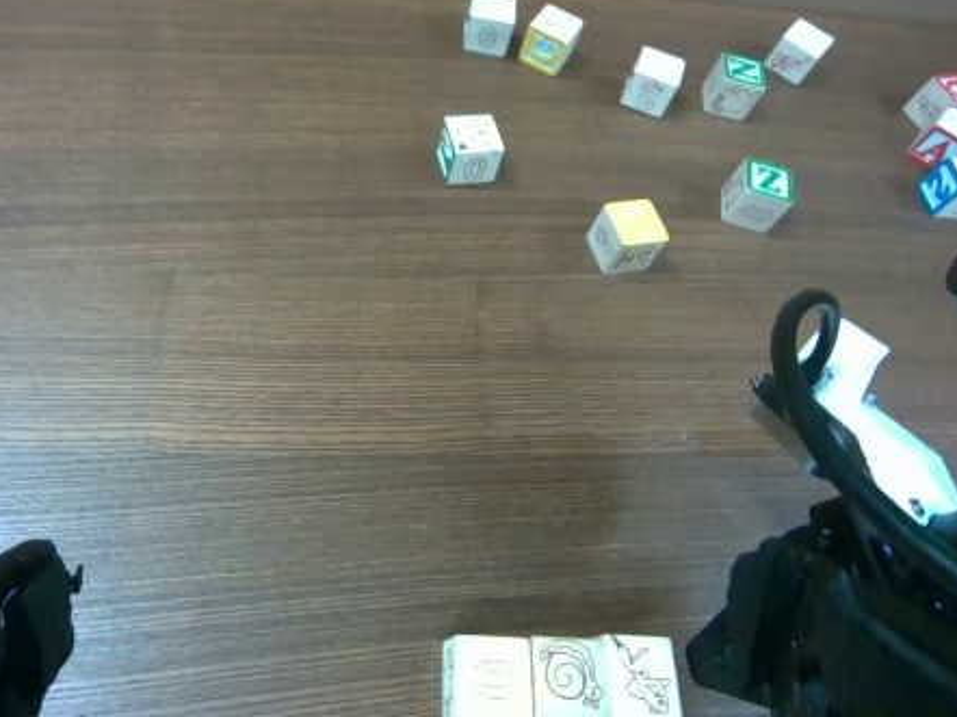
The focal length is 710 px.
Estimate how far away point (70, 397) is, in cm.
32.8
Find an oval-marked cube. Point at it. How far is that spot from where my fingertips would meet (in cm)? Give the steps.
Where the fingertips would meet: pixel (404, 578), depth ≈ 9.5 cm
Oval-marked cube: pixel (758, 189), depth ≈ 42.3 cm
Forward = object depth − fingertip depth = 42.3 − 9.5 = 32.8 cm
Right of the fingertips ≈ 21.1 cm
Down from the fingertips ≈ -11.8 cm
Total distance = √(forward² + right² + down²) = √(32.8² + 21.1² + (-11.8)²) = 40.7 cm
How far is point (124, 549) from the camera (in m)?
0.30
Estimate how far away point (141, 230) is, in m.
0.38
